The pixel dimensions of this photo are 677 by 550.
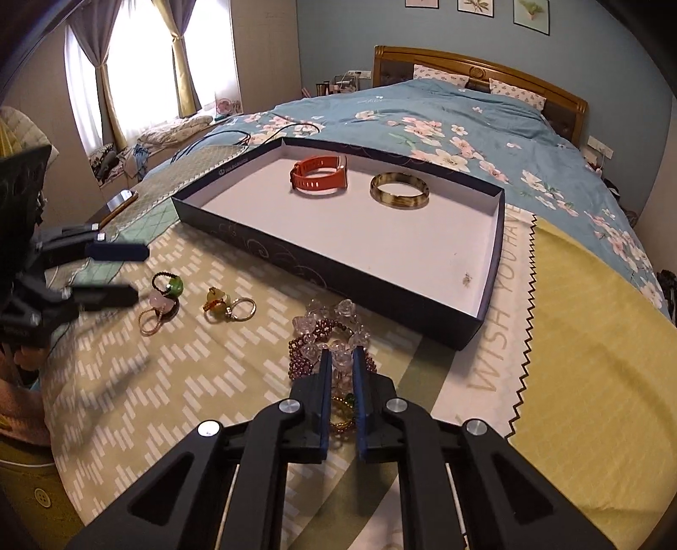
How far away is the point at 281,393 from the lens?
130 millimetres

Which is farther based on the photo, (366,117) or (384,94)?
(384,94)

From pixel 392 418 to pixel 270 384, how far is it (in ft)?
0.265

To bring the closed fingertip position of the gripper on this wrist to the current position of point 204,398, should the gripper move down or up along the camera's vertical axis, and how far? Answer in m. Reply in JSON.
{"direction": "down", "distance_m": 0.024}

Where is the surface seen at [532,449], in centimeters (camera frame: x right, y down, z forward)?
(10.7, 8.8, 9.5)

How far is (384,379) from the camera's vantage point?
98 millimetres

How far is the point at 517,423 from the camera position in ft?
0.353

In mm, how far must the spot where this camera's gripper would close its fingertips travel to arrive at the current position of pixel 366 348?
23

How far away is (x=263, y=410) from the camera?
7.5cm

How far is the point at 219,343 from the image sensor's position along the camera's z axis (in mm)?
149

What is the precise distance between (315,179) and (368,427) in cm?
23.1

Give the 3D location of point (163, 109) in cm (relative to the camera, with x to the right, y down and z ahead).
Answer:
(-165.2, -171.0, 153.6)

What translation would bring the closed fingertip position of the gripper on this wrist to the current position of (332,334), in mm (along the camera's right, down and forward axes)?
(-6, -12, 22)

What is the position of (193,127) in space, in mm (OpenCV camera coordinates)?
(-1242, -1402, 1612)

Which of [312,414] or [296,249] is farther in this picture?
[296,249]

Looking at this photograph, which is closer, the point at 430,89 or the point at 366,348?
the point at 366,348

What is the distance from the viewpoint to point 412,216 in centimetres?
22.7

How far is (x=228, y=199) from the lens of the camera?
0.867 feet

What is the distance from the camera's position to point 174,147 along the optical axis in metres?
1.549

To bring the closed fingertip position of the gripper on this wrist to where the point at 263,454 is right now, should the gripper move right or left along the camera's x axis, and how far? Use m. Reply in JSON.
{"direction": "left", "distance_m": 0.022}

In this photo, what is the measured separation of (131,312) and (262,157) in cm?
25.5

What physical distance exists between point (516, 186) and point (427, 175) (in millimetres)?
409

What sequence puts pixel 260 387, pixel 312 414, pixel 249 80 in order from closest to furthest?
pixel 312 414, pixel 260 387, pixel 249 80

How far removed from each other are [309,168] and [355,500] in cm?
31.4

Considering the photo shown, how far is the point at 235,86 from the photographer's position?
1.689m

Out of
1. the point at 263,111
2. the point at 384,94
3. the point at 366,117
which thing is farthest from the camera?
the point at 263,111

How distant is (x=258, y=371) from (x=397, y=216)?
175mm
